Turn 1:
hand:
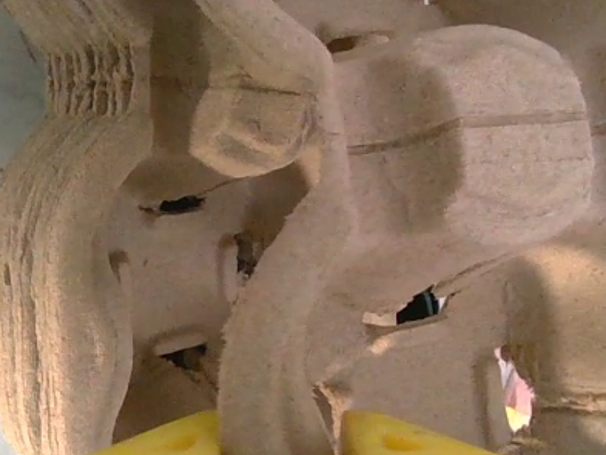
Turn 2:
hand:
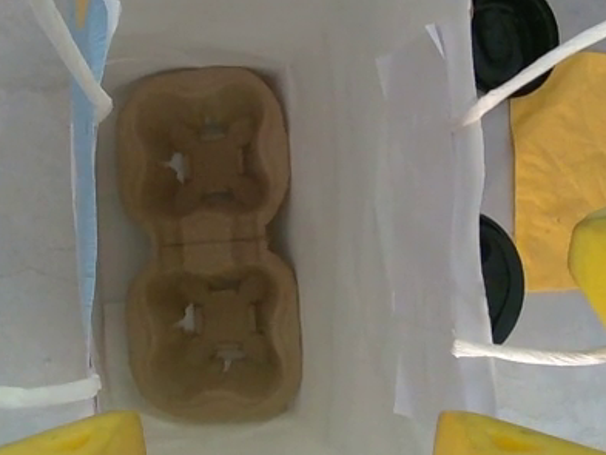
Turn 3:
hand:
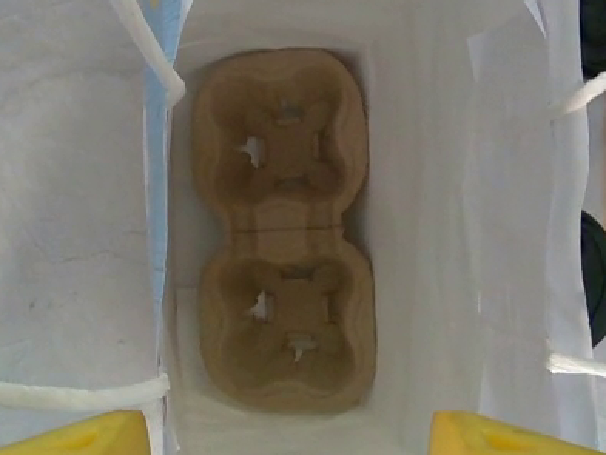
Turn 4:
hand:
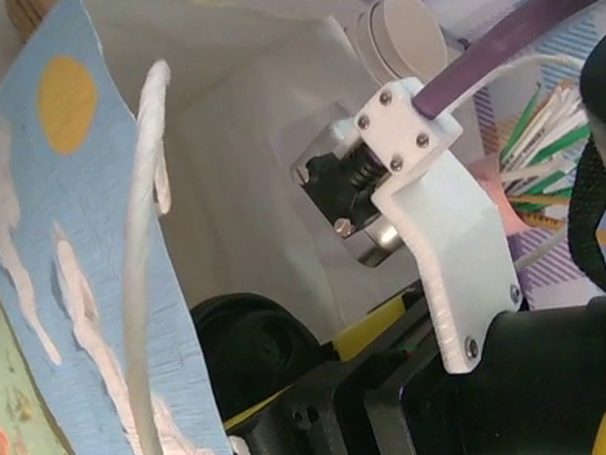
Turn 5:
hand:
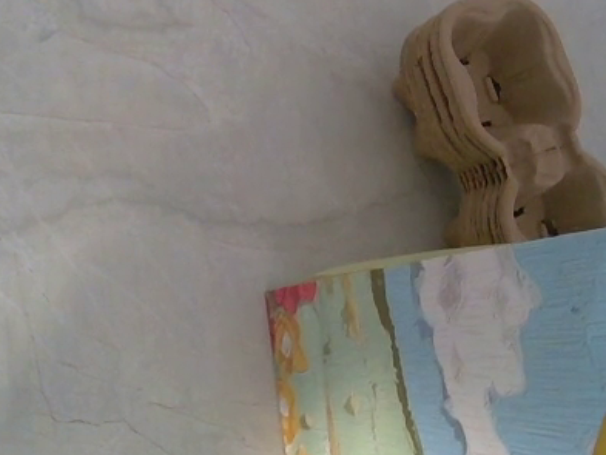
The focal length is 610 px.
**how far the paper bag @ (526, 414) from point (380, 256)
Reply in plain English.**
The real-world distance between the paper bag @ (526, 414) and point (380, 256) is approximately 217 millimetres.

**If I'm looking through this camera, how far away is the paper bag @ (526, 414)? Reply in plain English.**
The camera sees the paper bag @ (526, 414) at a depth of 192 millimetres.

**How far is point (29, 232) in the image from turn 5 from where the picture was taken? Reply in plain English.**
The distance from the camera to point (29, 232) in the image from turn 5 is 308 millimetres.

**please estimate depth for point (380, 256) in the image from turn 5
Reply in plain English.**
As far as I can tell, point (380, 256) in the image from turn 5 is 405 millimetres from the camera.

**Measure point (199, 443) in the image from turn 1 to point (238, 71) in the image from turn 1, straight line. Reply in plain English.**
The distance separating point (199, 443) in the image from turn 1 and point (238, 71) in the image from turn 1 is roughly 79 millimetres.

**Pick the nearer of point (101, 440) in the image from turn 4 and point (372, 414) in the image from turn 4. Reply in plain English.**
Looking at point (101, 440) in the image from turn 4 and point (372, 414) in the image from turn 4, the camera sits closer to point (372, 414) in the image from turn 4.

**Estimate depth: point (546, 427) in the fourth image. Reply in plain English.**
The distance between the lens and point (546, 427) in the fourth image is 152 millimetres.

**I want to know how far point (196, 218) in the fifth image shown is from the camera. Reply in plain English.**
Point (196, 218) in the fifth image shown has a depth from the camera of 351 millimetres.

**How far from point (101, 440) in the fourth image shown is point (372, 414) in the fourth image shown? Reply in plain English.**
The actual distance between point (372, 414) in the fourth image shown and point (101, 440) in the fourth image shown is close to 127 millimetres.

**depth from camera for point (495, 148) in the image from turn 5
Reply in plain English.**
Point (495, 148) in the image from turn 5 is at a depth of 361 millimetres.

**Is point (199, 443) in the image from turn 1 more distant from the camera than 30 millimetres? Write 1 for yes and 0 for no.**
1

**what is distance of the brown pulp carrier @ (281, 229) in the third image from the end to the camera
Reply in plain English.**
The brown pulp carrier @ (281, 229) in the third image from the end sits 356 millimetres from the camera.

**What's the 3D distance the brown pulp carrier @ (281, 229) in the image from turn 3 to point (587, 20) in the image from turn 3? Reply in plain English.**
Point (587, 20) in the image from turn 3 lies at a distance from the brown pulp carrier @ (281, 229) in the image from turn 3 of about 281 millimetres.

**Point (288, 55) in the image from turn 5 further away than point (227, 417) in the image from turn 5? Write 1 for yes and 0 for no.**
1

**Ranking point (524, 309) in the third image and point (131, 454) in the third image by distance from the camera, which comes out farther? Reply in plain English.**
Depth comparison of point (524, 309) in the third image and point (131, 454) in the third image: the farther is point (524, 309) in the third image.

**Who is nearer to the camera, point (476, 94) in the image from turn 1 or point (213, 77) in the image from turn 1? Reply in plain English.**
Of point (476, 94) in the image from turn 1 and point (213, 77) in the image from turn 1, the lower depth value goes to point (476, 94) in the image from turn 1.

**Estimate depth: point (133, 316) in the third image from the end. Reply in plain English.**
From where the picture was taken, point (133, 316) in the third image from the end is about 391 millimetres away.

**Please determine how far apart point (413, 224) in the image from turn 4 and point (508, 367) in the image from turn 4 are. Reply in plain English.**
Point (413, 224) in the image from turn 4 and point (508, 367) in the image from turn 4 sit about 45 millimetres from each other.

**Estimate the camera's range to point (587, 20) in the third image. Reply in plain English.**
The range from the camera to point (587, 20) in the third image is 442 millimetres.

